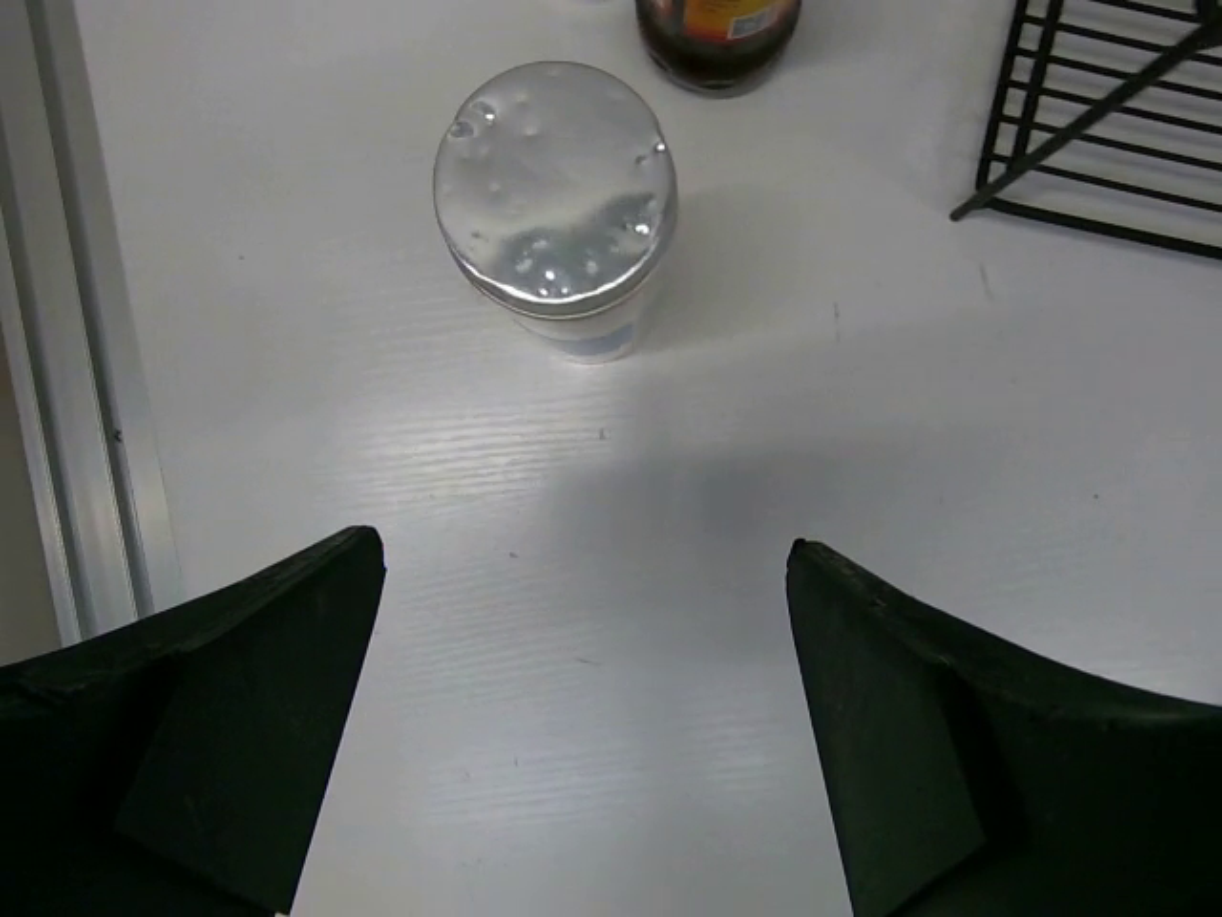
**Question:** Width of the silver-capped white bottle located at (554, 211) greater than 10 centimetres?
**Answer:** No

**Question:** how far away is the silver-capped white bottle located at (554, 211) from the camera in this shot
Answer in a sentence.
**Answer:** The range from the camera to the silver-capped white bottle located at (554, 211) is 16.6 centimetres.

